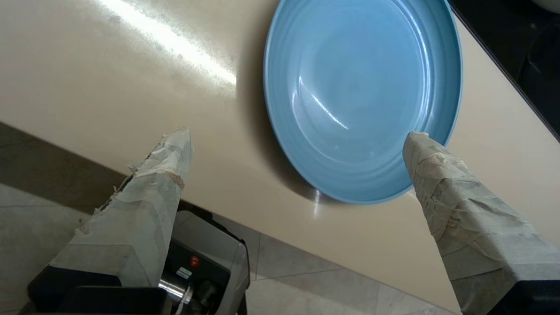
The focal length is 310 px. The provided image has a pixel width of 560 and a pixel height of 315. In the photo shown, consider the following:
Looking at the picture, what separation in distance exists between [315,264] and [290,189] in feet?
4.12

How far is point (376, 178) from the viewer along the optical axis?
26.4 centimetres

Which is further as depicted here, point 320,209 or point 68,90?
point 320,209

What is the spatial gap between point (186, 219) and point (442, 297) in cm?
69.9

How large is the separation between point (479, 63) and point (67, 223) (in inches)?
44.59

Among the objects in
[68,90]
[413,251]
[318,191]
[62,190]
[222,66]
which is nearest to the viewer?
[68,90]

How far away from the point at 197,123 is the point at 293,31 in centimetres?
9.4

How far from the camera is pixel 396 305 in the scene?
64.98 inches

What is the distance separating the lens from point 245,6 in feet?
0.69

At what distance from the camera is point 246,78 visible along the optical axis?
0.22 metres

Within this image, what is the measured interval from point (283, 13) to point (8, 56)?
158 millimetres

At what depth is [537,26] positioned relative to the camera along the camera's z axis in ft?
1.22

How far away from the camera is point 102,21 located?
0.17m

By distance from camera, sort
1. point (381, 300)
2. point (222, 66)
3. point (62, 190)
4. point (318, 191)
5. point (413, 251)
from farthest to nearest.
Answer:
point (381, 300)
point (62, 190)
point (413, 251)
point (318, 191)
point (222, 66)

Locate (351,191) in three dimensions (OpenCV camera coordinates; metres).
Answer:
(0.058, 0.027, 0.246)

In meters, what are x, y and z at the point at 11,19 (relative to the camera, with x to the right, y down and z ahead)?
(-0.142, -0.073, 0.157)

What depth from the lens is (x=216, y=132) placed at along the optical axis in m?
0.21

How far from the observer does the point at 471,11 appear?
31.3 cm

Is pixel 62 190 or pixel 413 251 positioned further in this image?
pixel 62 190

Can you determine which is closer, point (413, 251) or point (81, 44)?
point (81, 44)

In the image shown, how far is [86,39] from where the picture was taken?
0.17 meters

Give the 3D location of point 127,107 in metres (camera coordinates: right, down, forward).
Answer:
(-0.094, -0.031, 0.186)

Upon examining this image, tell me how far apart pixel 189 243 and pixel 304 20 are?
81.2 cm
